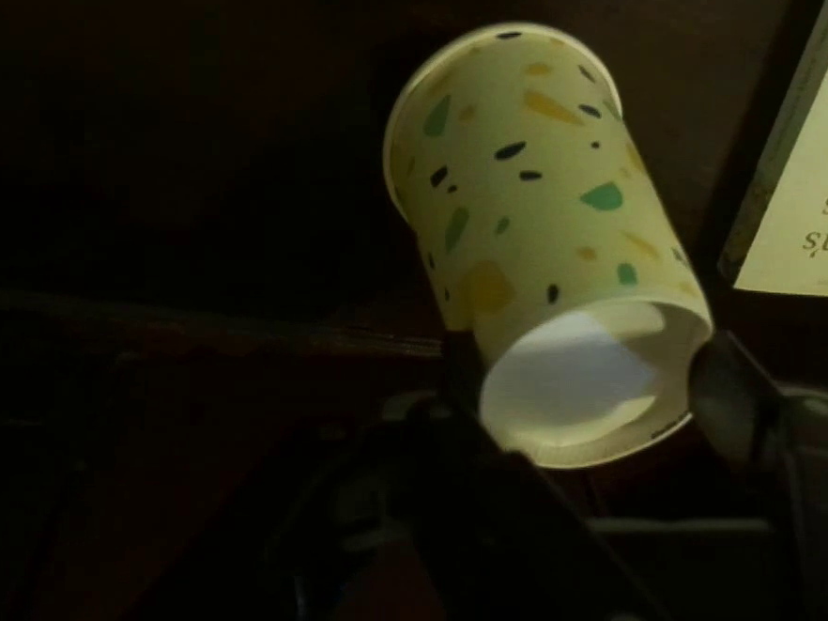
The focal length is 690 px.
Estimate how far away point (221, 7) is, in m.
0.229
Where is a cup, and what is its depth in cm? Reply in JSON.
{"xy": [516, 176], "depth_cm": 17.3}
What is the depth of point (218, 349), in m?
0.292
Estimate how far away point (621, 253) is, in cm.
15.4
